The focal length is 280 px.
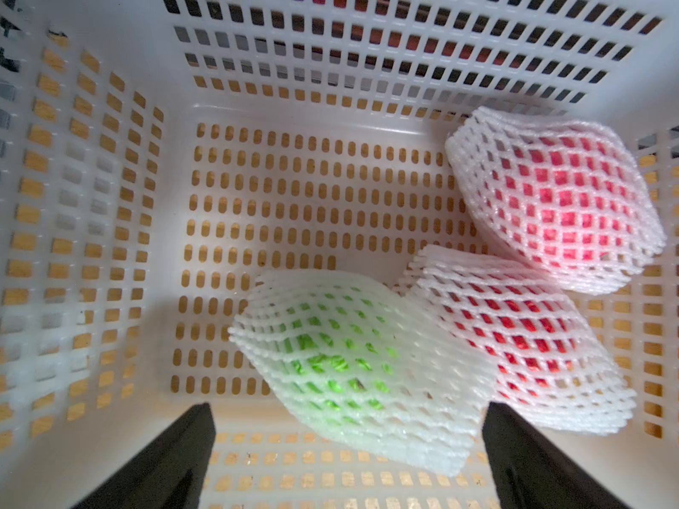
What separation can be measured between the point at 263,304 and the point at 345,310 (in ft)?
0.14

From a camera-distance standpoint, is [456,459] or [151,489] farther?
[456,459]

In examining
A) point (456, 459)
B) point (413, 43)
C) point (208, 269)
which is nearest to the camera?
point (456, 459)

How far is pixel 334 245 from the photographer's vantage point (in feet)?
0.66

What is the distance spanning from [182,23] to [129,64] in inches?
1.57

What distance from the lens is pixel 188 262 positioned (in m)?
0.19

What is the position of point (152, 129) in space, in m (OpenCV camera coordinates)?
(-0.116, -0.073, 0.180)

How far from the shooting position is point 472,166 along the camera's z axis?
173mm

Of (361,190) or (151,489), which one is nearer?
(151,489)

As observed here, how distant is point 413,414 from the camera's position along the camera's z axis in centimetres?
11.9

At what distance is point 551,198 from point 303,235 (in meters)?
0.15

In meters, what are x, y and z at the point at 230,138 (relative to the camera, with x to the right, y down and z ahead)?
(-0.074, -0.073, 0.196)

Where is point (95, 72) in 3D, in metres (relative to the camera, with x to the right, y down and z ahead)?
(-0.119, -0.083, 0.142)

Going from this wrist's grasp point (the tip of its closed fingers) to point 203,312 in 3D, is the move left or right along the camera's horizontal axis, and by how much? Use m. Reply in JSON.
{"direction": "left", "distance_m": 0.090}

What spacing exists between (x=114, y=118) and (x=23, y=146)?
0.152 ft

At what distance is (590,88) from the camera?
17.1cm

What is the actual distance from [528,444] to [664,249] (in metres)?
0.17

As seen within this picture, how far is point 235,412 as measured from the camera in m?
0.18

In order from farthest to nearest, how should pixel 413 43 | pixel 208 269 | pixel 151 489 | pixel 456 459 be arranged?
pixel 208 269, pixel 413 43, pixel 456 459, pixel 151 489

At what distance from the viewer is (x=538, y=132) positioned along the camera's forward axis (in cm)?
15.5

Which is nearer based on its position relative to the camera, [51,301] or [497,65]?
[51,301]

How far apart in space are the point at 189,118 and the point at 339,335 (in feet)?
0.55

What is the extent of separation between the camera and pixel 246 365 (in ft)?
0.61

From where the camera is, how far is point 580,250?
15.2 centimetres

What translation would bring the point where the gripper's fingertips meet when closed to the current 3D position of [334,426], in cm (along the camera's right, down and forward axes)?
(-0.4, 1.8, 2.8)

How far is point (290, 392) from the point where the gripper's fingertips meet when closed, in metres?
0.04

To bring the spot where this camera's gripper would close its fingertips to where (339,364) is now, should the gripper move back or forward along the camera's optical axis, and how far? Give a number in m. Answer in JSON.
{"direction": "forward", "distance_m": 0.027}
